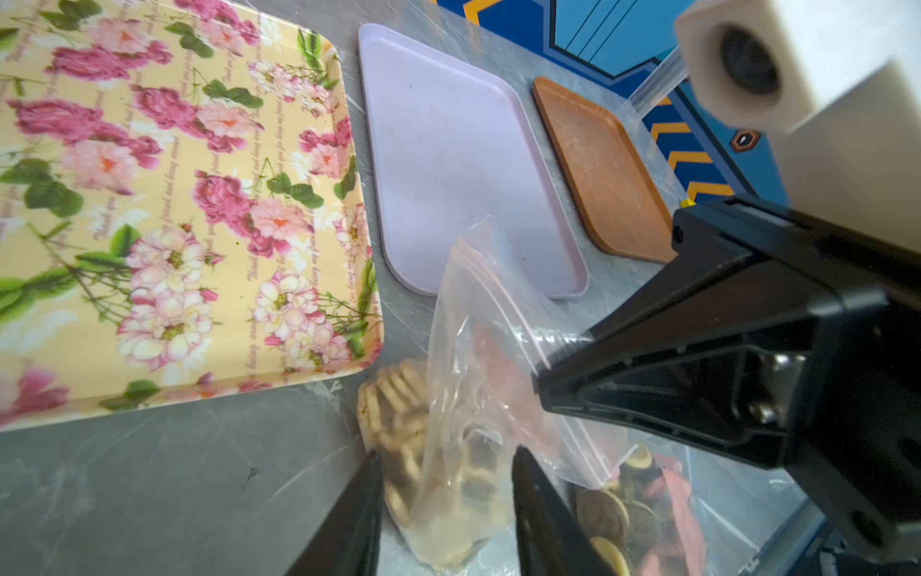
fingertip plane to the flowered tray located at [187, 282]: 0.09 metres
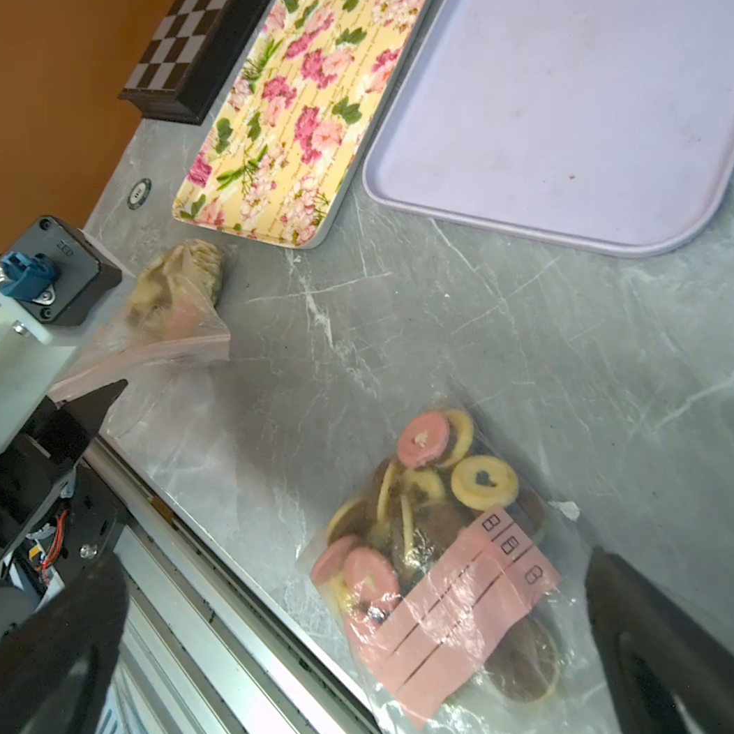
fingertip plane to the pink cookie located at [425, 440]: 0.13 metres
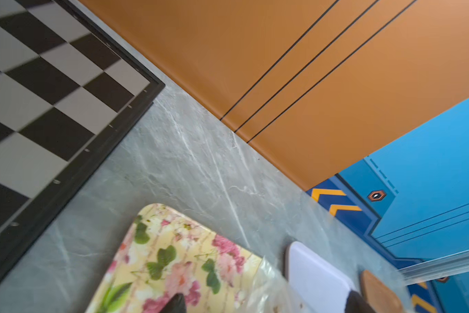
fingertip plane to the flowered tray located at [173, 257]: 0.12 metres
